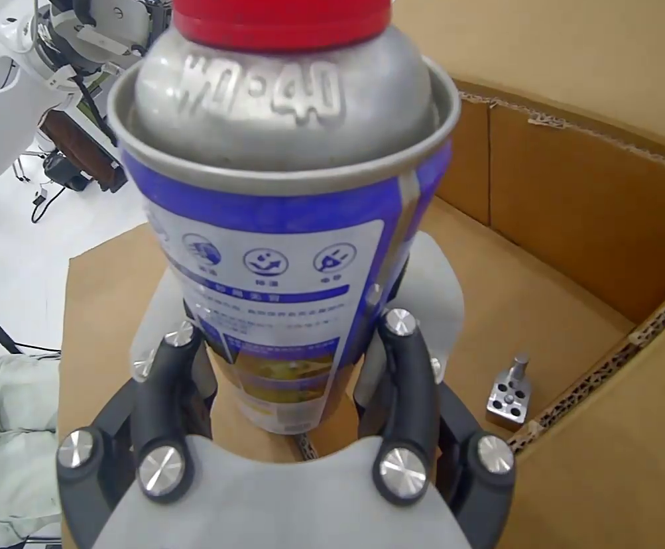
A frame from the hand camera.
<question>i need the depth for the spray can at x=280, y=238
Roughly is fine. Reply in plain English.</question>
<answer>Looks like 2 inches.</answer>
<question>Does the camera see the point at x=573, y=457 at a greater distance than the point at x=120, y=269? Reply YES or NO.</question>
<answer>NO</answer>
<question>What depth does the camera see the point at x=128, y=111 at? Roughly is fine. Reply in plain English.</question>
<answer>The camera is 2 inches from the point at x=128, y=111.</answer>
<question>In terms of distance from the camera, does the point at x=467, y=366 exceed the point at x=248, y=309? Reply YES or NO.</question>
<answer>YES</answer>
